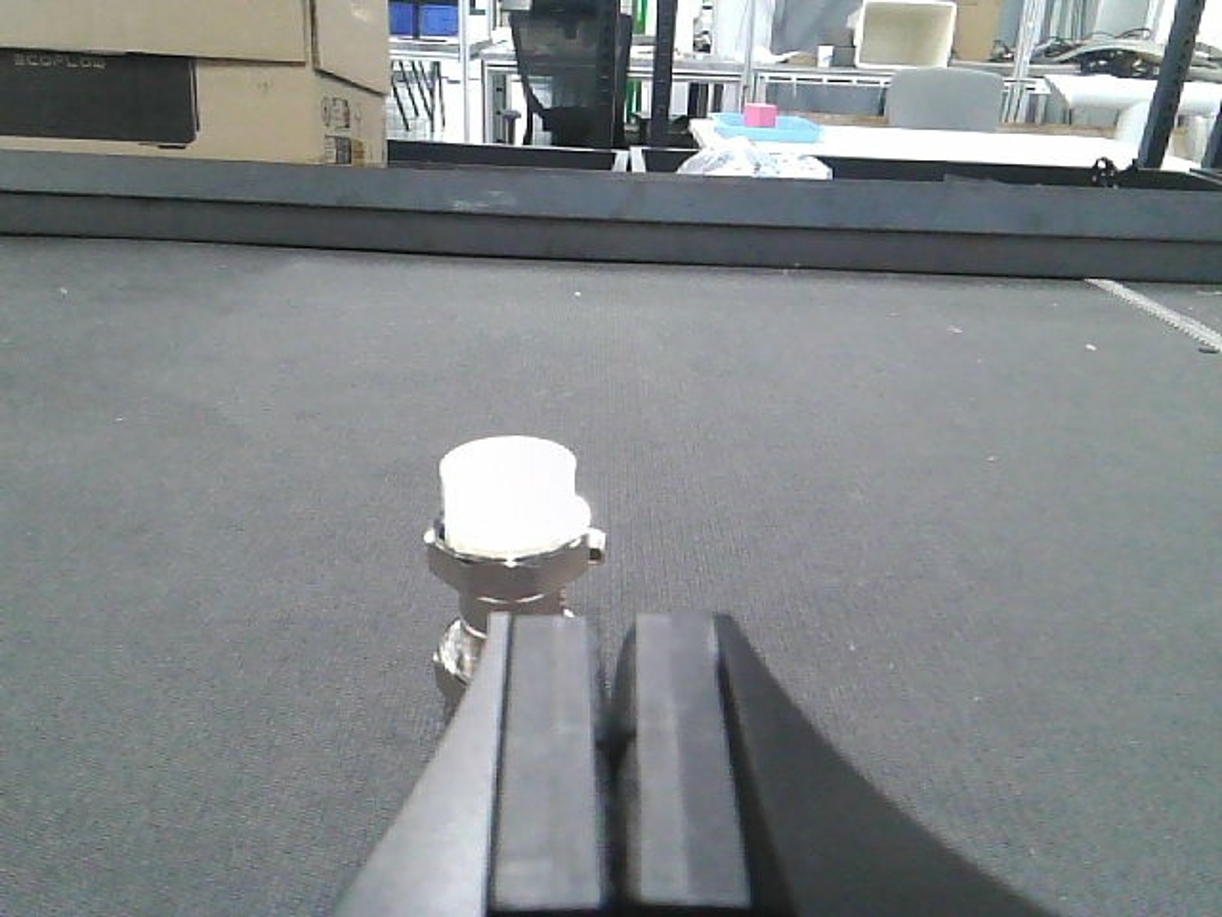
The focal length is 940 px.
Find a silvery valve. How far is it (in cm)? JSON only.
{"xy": [510, 539], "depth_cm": 24.1}
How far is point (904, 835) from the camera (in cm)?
7.4
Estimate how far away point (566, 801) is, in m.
0.079
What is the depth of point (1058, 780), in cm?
29.6
